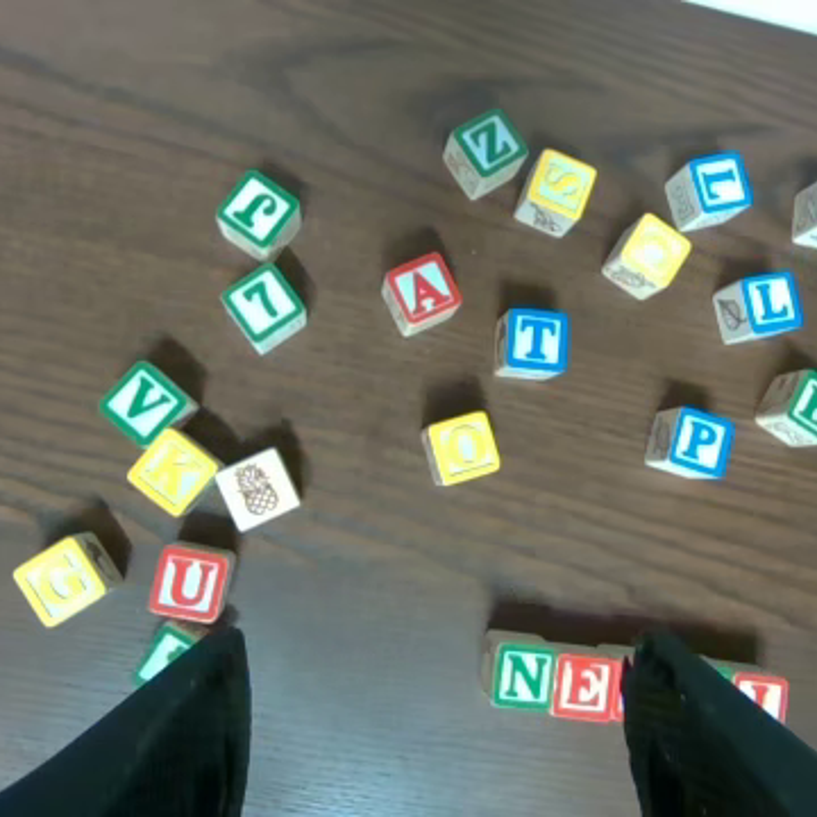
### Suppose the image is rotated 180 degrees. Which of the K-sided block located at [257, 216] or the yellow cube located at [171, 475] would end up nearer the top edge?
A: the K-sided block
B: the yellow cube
B

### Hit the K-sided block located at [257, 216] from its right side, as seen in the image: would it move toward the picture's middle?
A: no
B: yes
A

